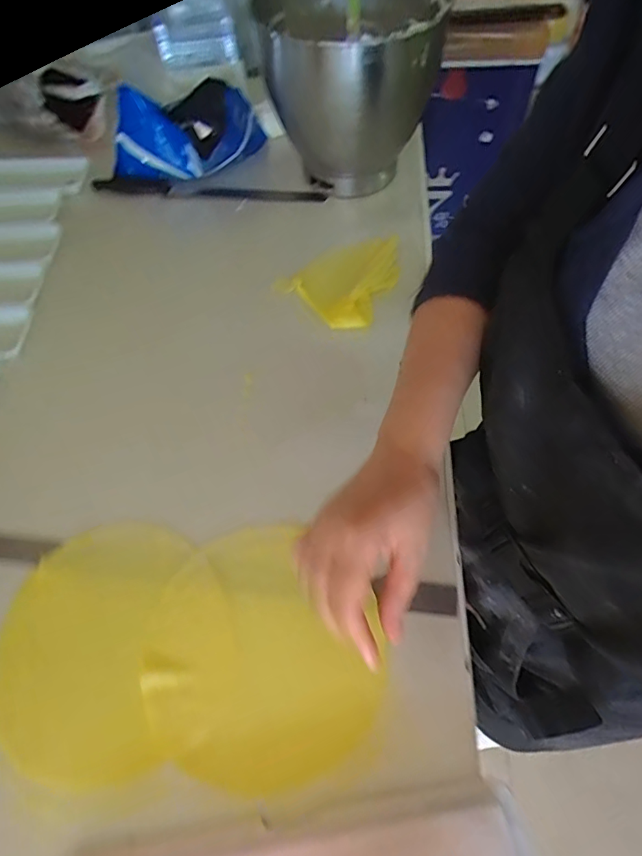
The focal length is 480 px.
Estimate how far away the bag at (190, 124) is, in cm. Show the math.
Endpoints: (115, 148), (267, 137)
Real span: about 22.5 cm
Apparent span = sqrt((267 - 115)^2 + (148 - 137)^2) = 152 px
Distance from the camera = focal length * real span / apparent span = 480 * 22.5 / 152 = 71.1 cm
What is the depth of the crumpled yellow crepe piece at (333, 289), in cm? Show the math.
Endpoints: (281, 282), (397, 281)
Real span: about 15.2 cm
Apparent span = sqrt((397 - 281)^2 + (282 - 281)^2) = 116 px
Distance from the camera = focal length * real span / apparent span = 480 * 15.2 / 116 = 62.9 cm
